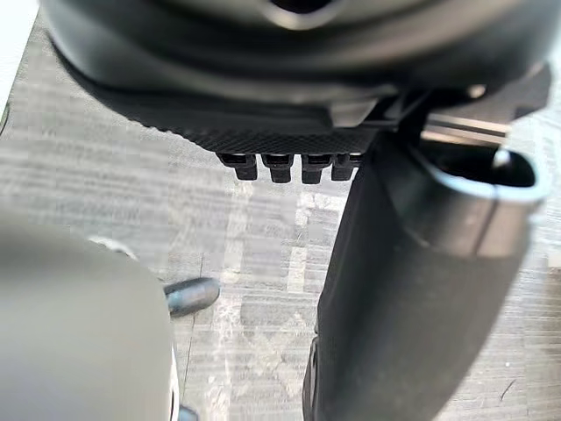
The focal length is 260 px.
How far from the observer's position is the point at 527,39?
36 mm

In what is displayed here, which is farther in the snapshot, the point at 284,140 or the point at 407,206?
the point at 284,140

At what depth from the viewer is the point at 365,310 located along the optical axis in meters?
0.052

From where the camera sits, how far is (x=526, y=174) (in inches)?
1.72

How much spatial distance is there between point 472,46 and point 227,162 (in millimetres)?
102

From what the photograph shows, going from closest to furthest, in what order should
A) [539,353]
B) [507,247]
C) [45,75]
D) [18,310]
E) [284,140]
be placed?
[507,247] → [284,140] → [18,310] → [45,75] → [539,353]

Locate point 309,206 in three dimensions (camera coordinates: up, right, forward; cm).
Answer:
(4.5, 4.1, 65.4)

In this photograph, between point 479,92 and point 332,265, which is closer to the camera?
point 479,92

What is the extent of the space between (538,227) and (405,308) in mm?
1200

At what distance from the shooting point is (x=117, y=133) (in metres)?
0.548

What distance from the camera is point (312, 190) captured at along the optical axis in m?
0.663

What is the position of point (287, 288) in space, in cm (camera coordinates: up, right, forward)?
(-14.7, -1.5, 60.3)

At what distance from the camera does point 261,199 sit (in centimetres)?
61.9

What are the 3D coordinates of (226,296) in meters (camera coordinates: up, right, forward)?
(-0.154, -0.145, 0.563)

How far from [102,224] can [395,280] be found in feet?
2.002

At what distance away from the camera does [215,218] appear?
0.580 meters

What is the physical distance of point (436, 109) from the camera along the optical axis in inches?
1.71

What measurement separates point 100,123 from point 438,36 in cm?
68.6

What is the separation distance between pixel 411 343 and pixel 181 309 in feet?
1.788

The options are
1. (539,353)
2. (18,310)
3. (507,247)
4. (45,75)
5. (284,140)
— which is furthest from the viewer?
(539,353)

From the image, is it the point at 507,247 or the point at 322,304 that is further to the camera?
the point at 322,304

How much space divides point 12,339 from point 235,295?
1.440ft

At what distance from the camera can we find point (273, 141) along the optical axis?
65 mm
